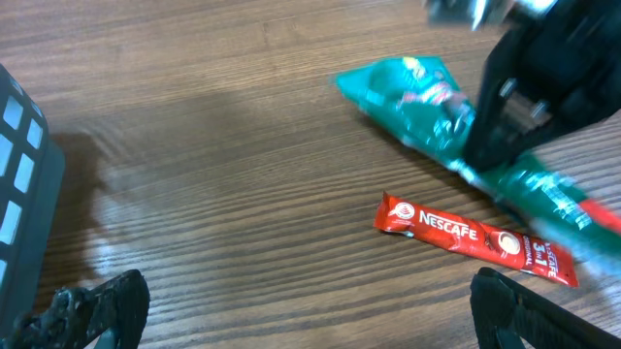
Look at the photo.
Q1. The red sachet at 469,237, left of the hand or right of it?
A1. right

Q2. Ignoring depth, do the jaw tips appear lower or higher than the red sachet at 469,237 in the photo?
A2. lower

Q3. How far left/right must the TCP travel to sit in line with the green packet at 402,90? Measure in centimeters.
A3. right by 8.0

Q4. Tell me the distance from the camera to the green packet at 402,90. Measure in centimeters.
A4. 27.7

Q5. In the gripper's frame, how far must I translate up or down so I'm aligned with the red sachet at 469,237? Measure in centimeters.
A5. down by 7.9

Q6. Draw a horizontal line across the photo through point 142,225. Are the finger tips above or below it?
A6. below

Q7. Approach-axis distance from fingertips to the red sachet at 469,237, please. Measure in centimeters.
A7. 12.7

